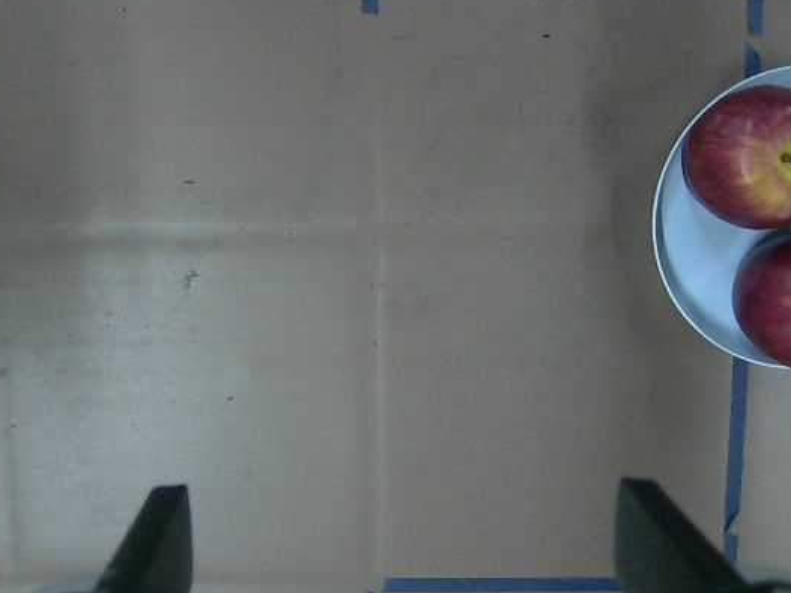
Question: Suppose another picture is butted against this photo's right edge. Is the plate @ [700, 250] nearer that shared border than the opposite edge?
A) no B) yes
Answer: B

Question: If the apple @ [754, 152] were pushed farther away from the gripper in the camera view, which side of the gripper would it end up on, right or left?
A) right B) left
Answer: A

